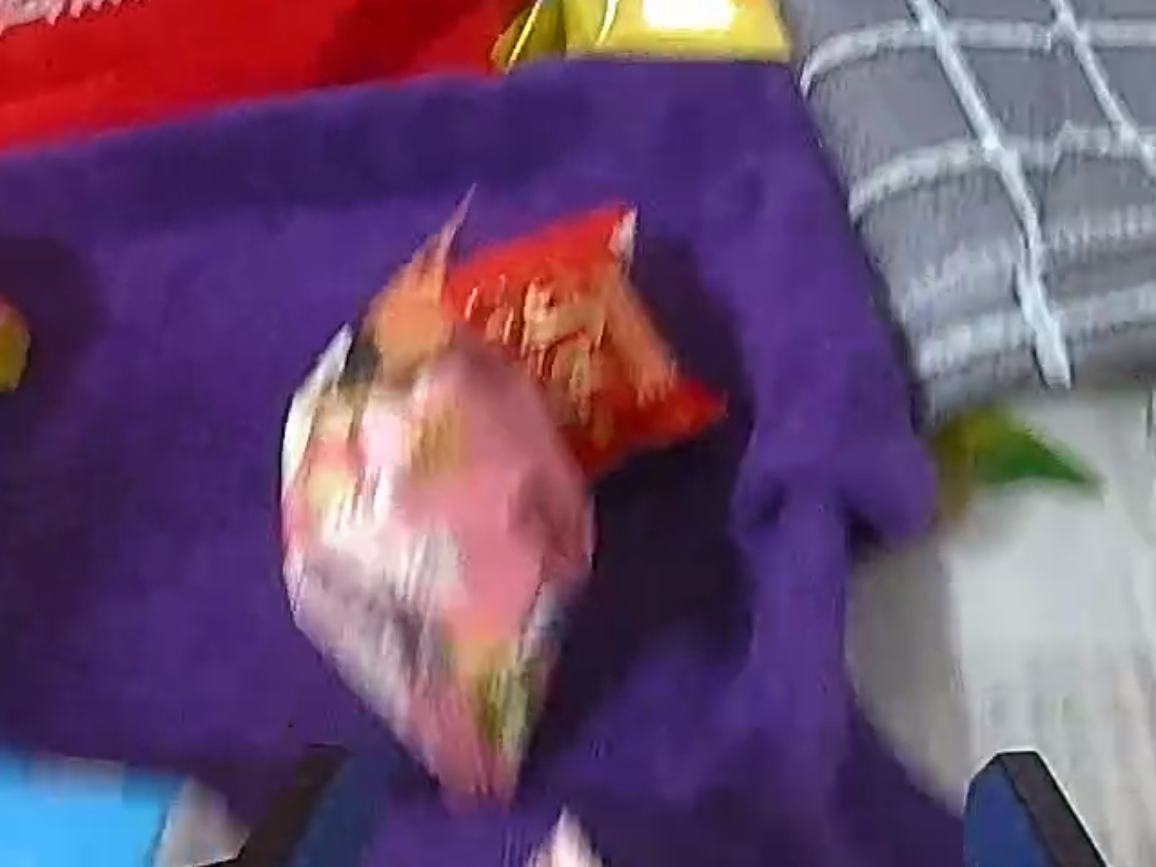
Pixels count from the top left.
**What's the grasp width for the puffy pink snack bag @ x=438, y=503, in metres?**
I'd put it at 0.055 metres.

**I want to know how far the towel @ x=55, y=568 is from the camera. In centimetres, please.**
24.2 centimetres from the camera.

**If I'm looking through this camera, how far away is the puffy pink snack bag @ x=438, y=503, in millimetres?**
It's 175 millimetres away.

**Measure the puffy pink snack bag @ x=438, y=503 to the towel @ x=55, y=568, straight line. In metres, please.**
About 0.132 metres, straight-line.

